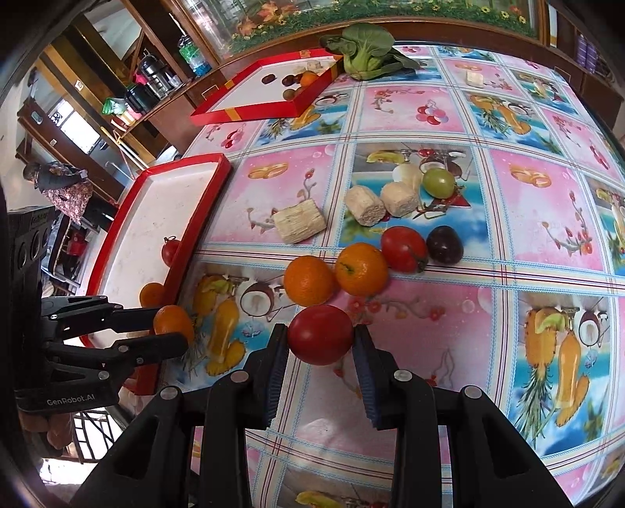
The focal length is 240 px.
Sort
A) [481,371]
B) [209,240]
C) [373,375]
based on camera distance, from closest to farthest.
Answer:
[373,375], [481,371], [209,240]

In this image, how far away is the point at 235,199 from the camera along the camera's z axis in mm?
255

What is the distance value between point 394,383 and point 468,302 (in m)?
0.103

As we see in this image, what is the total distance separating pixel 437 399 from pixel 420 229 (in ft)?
0.447

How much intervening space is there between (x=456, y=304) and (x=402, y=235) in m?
0.061

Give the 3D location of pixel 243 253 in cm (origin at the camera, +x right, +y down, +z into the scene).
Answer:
(-7.1, -1.4, 21.9)

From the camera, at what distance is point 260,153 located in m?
0.278

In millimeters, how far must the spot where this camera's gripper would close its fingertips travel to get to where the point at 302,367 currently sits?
48

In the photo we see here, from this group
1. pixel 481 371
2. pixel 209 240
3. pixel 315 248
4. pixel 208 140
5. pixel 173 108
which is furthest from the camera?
pixel 173 108

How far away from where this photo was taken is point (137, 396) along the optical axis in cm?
19.2

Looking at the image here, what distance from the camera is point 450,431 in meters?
0.060

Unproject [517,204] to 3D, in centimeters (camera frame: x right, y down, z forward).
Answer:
(17.5, -5.6, 15.2)

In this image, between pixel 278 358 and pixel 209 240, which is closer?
pixel 278 358

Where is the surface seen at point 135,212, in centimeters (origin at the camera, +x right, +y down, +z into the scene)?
(-31.0, -9.5, 31.1)

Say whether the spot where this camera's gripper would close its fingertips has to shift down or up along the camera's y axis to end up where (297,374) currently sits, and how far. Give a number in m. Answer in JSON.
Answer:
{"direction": "down", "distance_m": 0.039}

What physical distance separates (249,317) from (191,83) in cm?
147.8

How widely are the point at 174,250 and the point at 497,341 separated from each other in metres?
0.296

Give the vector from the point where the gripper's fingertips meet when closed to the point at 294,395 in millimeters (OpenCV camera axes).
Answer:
(-18, 53, 24)

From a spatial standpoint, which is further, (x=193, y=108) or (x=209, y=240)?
(x=193, y=108)

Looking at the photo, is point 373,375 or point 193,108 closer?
point 373,375

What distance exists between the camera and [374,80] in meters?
0.287

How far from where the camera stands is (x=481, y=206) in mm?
164

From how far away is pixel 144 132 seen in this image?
4.471 ft

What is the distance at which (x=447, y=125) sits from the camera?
0.680 ft

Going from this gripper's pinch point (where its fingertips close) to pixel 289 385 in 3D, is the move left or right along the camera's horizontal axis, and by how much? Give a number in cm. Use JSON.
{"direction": "left", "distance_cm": 2.2}

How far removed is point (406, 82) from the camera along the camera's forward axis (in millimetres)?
265

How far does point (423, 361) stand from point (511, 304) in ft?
0.257
